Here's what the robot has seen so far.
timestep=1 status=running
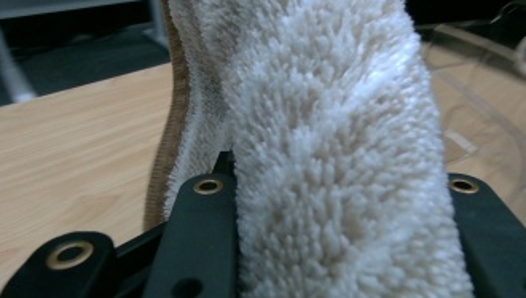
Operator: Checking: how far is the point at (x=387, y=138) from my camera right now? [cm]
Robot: approximately 6.2 cm
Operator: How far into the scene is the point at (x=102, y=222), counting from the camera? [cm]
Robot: approximately 25.1 cm
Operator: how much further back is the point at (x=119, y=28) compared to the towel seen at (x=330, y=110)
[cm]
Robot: approximately 203.9 cm
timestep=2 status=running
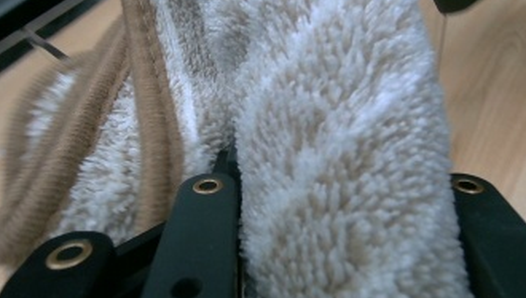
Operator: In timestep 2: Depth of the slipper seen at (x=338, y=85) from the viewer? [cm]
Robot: approximately 6.9 cm
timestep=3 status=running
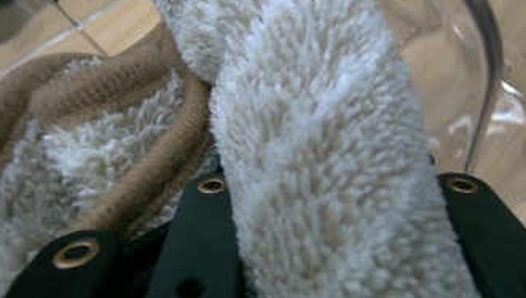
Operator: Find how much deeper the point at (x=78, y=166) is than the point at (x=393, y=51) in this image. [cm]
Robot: approximately 3.7 cm
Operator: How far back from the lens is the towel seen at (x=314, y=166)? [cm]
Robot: approximately 6.5 cm
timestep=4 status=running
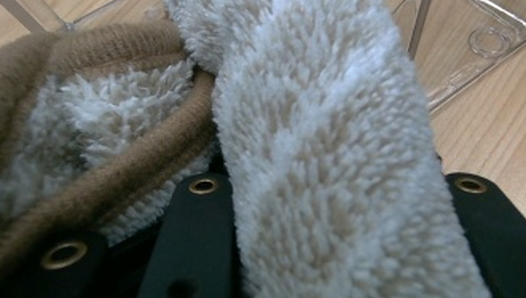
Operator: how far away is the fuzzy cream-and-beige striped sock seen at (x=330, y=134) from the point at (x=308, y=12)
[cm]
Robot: approximately 2.8 cm
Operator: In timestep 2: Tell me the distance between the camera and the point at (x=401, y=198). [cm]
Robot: approximately 6.0 cm
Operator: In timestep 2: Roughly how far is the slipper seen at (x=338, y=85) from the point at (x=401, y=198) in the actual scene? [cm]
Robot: approximately 2.5 cm
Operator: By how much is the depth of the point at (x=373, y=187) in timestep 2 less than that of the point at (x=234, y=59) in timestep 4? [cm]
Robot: 2.2 cm
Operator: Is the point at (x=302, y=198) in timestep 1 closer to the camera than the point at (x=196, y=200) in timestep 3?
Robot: yes
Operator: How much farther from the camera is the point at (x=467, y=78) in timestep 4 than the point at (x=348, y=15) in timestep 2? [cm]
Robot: 5.2 cm
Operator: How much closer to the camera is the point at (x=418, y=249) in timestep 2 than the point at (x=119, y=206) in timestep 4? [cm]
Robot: 2.7 cm
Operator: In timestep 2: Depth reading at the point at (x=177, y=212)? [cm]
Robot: approximately 7.5 cm
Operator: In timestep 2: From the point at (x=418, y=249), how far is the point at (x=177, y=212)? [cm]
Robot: approximately 4.8 cm
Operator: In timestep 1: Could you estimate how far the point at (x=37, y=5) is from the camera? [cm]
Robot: approximately 159.6 cm
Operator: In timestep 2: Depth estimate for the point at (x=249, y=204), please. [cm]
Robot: approximately 7.2 cm
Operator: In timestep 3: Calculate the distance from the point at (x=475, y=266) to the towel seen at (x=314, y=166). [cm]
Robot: approximately 3.3 cm
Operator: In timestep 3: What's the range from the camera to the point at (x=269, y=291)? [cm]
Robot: approximately 6.2 cm
